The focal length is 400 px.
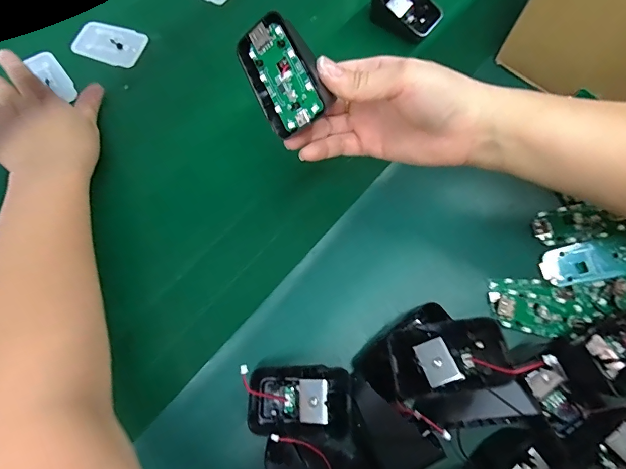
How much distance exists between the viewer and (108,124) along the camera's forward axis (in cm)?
37.3

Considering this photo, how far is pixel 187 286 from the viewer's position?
354mm

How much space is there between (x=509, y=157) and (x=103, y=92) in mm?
356

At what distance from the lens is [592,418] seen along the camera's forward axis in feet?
0.914

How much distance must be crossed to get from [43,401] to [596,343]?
0.342 metres

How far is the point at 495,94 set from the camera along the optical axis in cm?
24.7

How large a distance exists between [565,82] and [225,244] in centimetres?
34.3

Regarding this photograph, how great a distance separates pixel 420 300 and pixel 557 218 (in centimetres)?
13.4

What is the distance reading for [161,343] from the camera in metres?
0.315

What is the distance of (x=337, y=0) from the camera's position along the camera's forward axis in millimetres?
1346

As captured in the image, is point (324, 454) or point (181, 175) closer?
point (324, 454)

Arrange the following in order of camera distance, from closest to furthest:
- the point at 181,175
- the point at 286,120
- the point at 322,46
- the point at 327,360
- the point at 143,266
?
1. the point at 286,120
2. the point at 327,360
3. the point at 143,266
4. the point at 181,175
5. the point at 322,46

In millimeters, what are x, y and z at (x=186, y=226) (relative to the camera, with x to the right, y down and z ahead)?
(-119, -7, 379)

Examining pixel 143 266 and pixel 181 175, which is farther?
pixel 181 175

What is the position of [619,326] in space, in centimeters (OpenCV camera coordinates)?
(22.9, 6.9, 30.1)

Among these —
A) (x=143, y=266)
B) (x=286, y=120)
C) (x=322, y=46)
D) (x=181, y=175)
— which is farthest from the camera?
(x=322, y=46)

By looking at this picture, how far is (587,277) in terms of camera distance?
0.313 metres

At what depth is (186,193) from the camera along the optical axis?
39.0cm

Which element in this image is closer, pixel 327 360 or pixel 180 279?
pixel 327 360

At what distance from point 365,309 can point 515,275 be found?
0.124 meters

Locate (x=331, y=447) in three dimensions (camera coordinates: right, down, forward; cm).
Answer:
(1.2, 13.8, 26.0)

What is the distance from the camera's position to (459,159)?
0.876 feet

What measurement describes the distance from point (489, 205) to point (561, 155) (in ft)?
0.356
